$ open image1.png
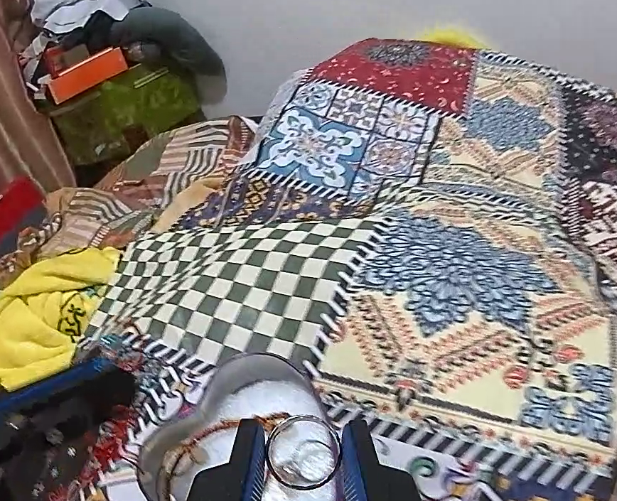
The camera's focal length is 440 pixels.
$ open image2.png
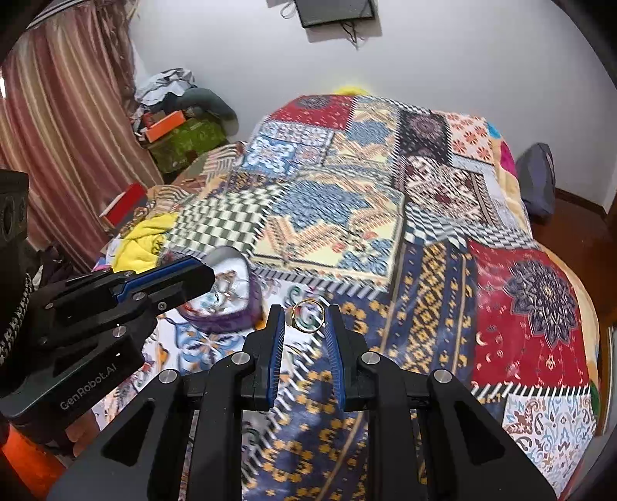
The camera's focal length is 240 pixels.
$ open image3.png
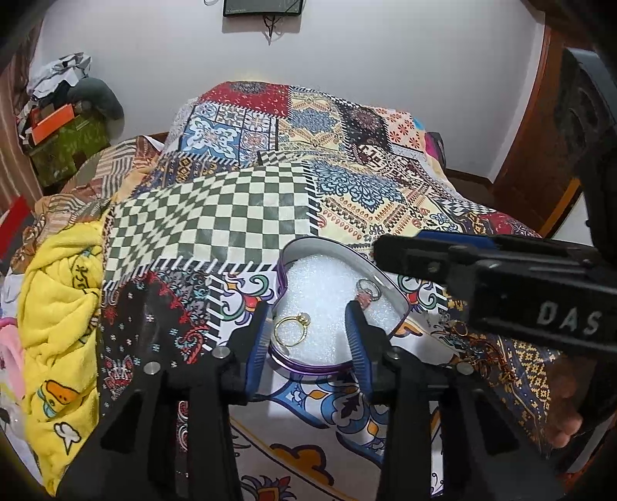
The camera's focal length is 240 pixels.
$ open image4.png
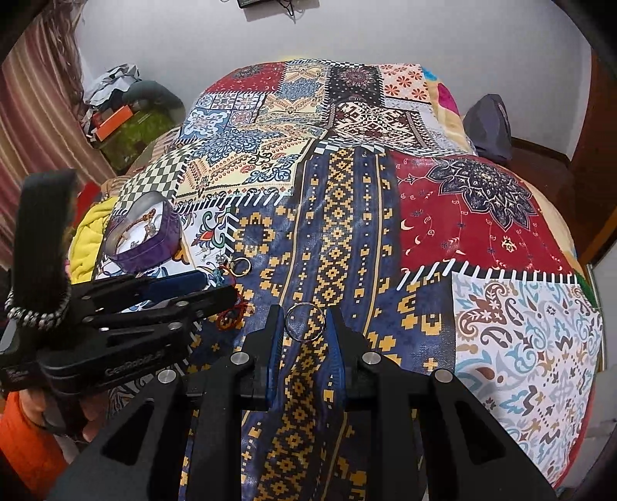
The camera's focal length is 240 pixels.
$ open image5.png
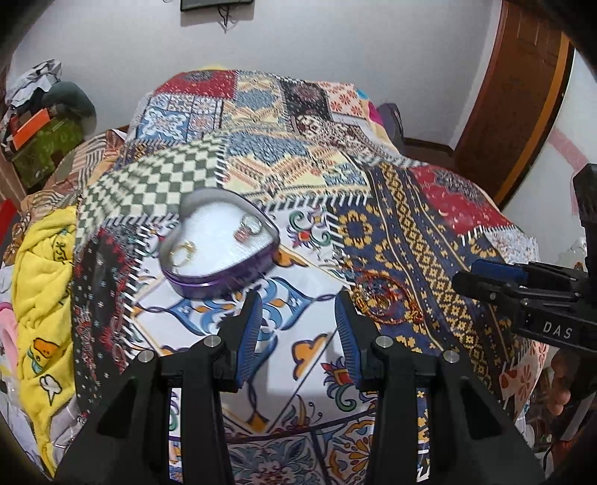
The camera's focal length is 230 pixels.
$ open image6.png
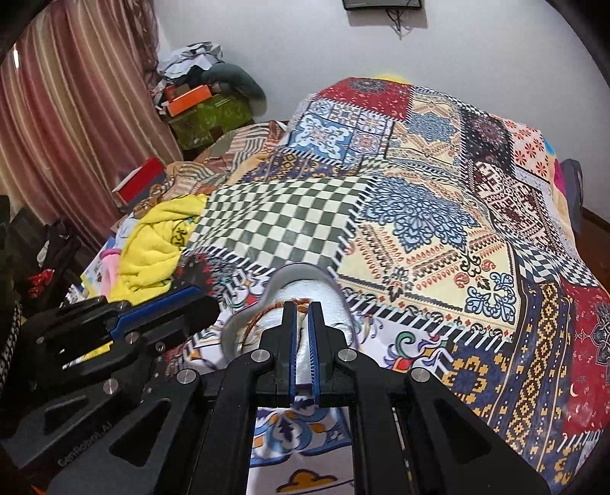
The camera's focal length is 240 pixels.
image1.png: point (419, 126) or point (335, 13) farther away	Point (335, 13)
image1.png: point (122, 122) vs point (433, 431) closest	Point (433, 431)
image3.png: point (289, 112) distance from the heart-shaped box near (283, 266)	54.3 cm
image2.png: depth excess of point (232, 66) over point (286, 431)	101.8 cm
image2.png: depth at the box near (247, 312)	23.1 cm
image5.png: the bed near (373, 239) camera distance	24.6 cm
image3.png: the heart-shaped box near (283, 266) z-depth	17.0 cm
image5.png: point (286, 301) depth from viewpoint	18.3 cm
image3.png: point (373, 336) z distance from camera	9.0 cm
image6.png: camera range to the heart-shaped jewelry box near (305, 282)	19.2 cm
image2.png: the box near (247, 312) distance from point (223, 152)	102.4 cm
